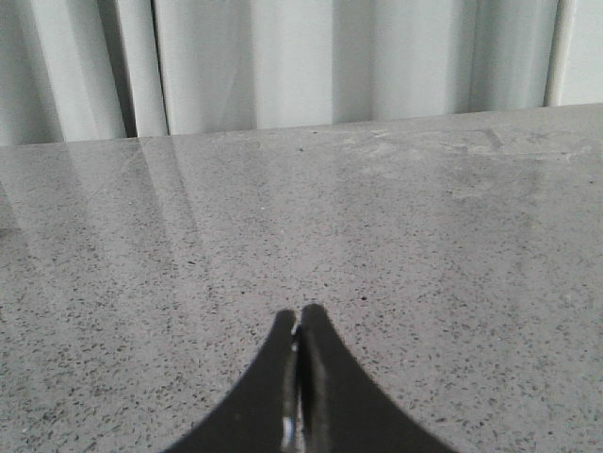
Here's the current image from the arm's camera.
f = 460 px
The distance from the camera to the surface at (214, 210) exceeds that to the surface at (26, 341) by 14.7 centimeters.
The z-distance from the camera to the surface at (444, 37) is 61.0 centimeters.
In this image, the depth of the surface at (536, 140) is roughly 52.2 centimeters.
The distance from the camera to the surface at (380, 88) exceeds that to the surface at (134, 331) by 38.5 centimeters.
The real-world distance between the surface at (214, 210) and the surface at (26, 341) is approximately 18.2 centimeters.
